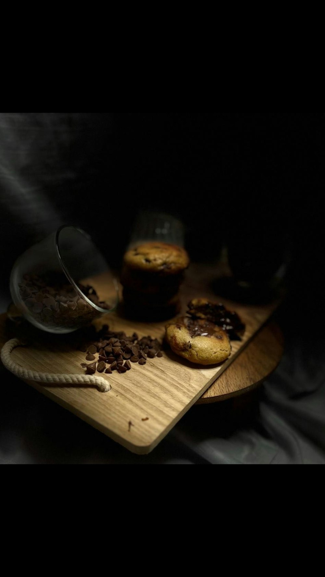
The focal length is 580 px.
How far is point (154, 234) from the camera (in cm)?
72.1
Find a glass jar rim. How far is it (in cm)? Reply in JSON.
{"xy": [70, 276], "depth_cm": 53.8}
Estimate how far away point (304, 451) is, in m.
0.588
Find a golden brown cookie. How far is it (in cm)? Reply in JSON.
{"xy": [198, 340], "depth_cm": 55.2}
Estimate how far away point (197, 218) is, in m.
0.770
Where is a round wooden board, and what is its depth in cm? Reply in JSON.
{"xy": [249, 366], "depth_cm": 58.6}
